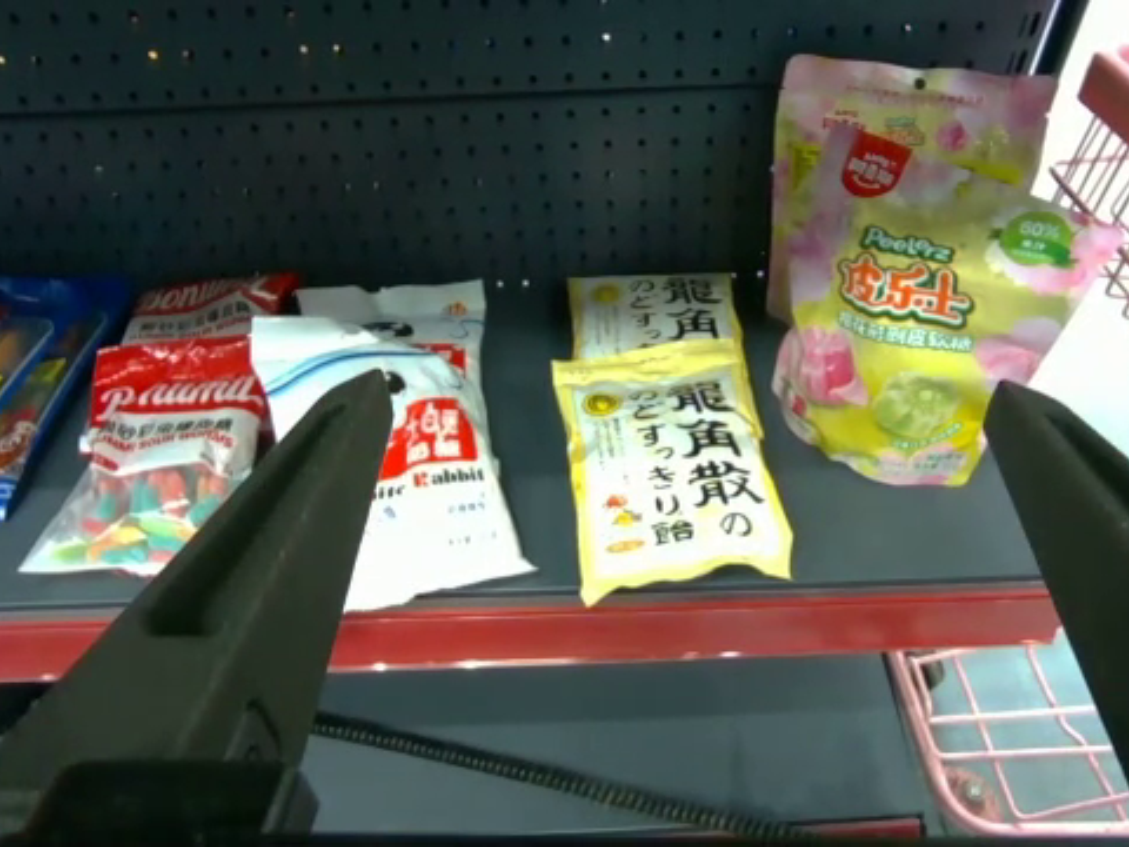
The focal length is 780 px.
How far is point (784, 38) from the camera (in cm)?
48.1
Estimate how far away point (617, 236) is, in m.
0.57
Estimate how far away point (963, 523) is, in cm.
47.0
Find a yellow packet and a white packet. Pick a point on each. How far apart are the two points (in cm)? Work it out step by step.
Yellow packet: pixel (676, 495), depth: about 45.4 cm
White packet: pixel (441, 537), depth: about 41.9 cm
Difference across the image: about 13.1 cm
Depth difference = 45.4 - 41.9 = 3.5 cm
Total distance = sqrt(difference across the image^2 + depth difference^2) = sqrt(13.1^2 + 3.5^2) = 13.6 cm
